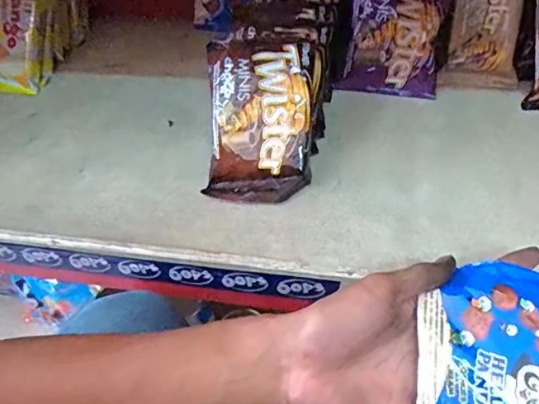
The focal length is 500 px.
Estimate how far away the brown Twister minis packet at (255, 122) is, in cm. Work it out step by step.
Opposite edges: (260, 41), (260, 203)
Real size ≈ 14.4 cm
Size in pixels = 203 − 41 = 162 px
Distance from the camera = focal length × real size / size in pixels = 500 × 14.4 / 162 = 44.4 cm
